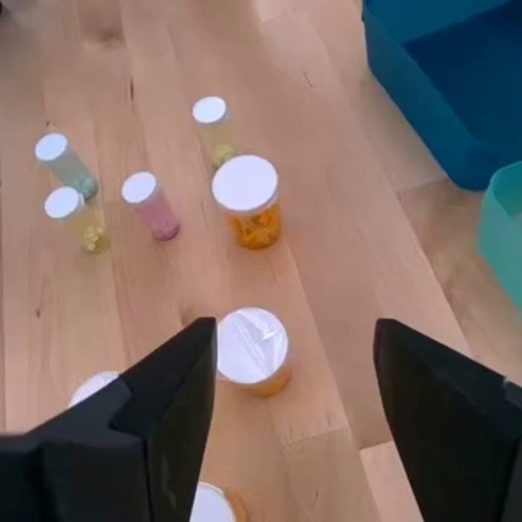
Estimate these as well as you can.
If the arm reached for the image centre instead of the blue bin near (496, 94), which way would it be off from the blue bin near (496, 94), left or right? Left
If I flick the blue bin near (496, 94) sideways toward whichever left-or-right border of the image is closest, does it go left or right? Right
